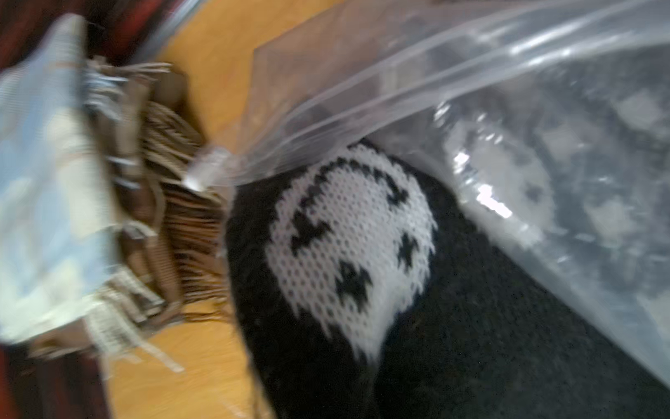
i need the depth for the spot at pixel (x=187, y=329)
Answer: approximately 13.2 inches
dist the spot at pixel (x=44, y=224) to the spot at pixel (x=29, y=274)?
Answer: approximately 1.9 inches
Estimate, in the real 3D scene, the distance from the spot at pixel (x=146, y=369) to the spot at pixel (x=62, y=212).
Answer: approximately 10.0 inches
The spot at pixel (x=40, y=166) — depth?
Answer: approximately 8.5 inches
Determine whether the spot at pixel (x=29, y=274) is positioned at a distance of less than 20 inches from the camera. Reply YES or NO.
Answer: YES
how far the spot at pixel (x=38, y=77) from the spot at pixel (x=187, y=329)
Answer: approximately 10.8 inches
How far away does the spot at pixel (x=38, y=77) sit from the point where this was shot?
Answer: approximately 8.6 inches
